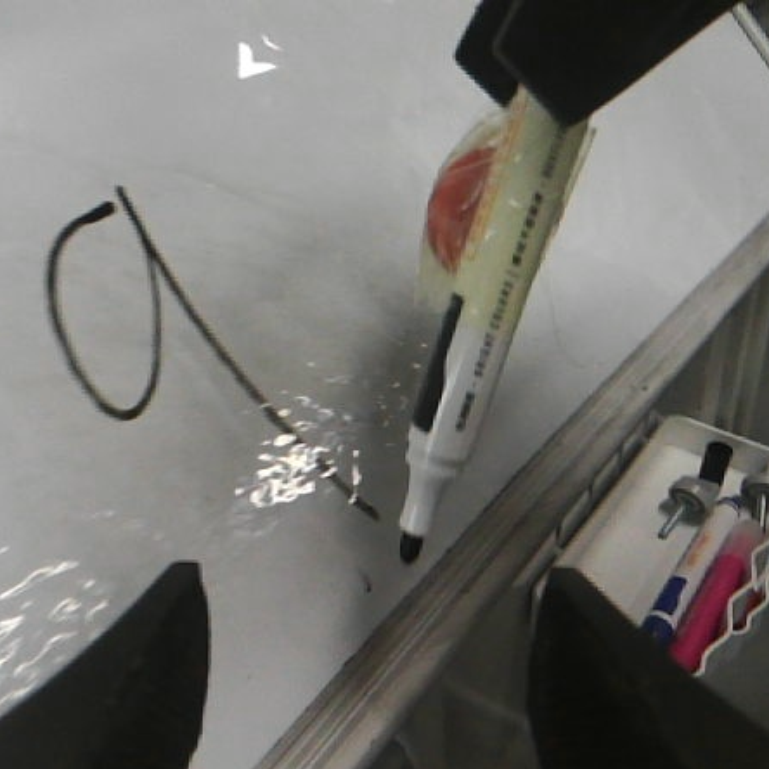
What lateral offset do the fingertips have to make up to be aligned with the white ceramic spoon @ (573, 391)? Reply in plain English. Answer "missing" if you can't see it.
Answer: missing
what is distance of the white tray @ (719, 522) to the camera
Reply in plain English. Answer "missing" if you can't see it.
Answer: The white tray @ (719, 522) has a depth from the camera of 498 millimeters.
